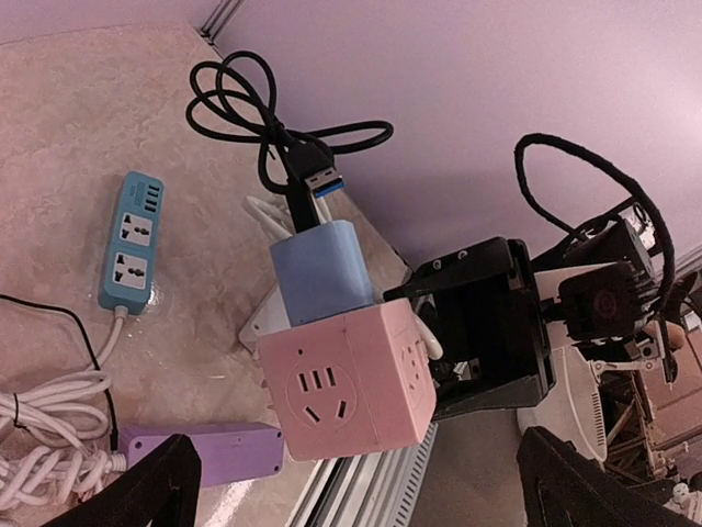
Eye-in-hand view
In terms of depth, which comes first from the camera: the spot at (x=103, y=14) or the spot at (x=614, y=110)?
spot at (x=103, y=14)
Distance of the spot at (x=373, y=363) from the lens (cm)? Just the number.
14.3
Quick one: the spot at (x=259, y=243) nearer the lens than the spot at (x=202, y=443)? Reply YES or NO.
NO.
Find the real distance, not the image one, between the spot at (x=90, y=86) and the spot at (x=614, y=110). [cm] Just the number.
85.0
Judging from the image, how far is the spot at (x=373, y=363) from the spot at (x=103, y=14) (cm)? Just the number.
68.3
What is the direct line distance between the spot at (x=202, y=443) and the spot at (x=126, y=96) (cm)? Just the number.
47.5
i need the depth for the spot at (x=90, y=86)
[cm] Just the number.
41.6
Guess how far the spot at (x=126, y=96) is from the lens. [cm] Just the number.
46.0
